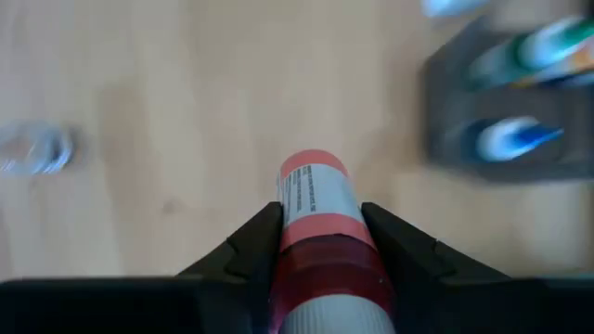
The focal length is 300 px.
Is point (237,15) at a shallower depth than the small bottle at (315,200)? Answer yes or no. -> no
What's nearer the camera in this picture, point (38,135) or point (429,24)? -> point (38,135)
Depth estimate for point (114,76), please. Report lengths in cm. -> approx. 28.1 cm
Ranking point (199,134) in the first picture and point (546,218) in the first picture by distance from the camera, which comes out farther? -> point (546,218) in the first picture
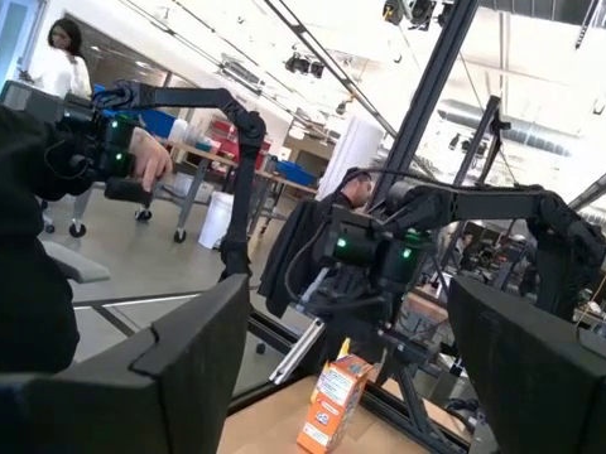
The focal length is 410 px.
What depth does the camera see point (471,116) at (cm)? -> approx. 464.2 cm
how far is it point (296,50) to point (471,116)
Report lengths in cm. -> approx. 233.3 cm
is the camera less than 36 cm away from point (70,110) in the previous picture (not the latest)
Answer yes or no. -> yes
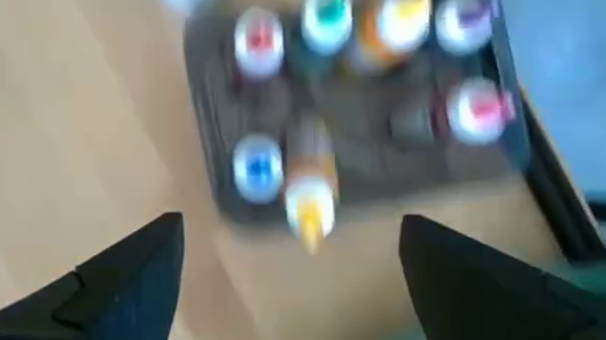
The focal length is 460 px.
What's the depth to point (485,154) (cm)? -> approx. 29.1 cm
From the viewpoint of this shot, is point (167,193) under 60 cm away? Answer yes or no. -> yes
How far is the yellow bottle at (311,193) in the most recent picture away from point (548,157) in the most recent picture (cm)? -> approx. 21.2 cm
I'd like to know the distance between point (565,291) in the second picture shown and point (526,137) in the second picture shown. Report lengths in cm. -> approx. 458.9 cm
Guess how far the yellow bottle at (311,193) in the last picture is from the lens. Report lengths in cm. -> approx. 25.8 cm
